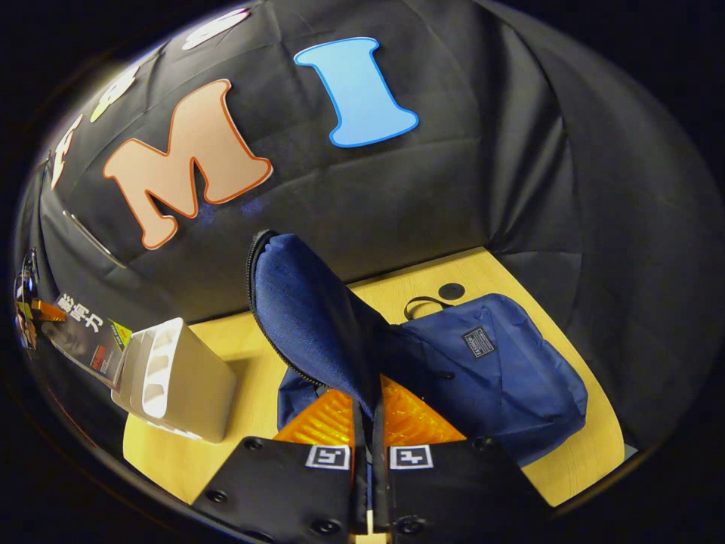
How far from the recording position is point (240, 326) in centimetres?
58.4

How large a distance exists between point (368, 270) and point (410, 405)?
436 mm

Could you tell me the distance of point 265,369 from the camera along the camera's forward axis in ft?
1.46

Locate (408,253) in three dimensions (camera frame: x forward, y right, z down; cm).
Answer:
(50.9, 9.9, -4.5)

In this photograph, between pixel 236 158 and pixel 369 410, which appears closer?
pixel 369 410

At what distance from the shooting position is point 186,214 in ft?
1.26

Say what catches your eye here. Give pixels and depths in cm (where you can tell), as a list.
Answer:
- lifted book (87, 336)
- yellow wooden table (581, 457)
- bookshelf (184, 385): 29.3 cm

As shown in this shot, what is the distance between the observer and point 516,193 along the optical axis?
0.42 metres

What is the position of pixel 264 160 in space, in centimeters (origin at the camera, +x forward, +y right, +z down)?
(35.3, -17.1, -21.9)

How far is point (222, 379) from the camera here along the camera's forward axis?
0.40 metres

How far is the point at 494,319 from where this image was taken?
1.072 ft

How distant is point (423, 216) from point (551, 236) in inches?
14.22

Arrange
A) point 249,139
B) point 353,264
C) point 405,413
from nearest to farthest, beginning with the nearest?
point 405,413
point 249,139
point 353,264

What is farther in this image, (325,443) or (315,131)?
(315,131)

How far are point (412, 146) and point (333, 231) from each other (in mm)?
233

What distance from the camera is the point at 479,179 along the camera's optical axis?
1.350ft

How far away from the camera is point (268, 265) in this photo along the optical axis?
0.11 m

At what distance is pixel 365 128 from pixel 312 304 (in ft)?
1.20
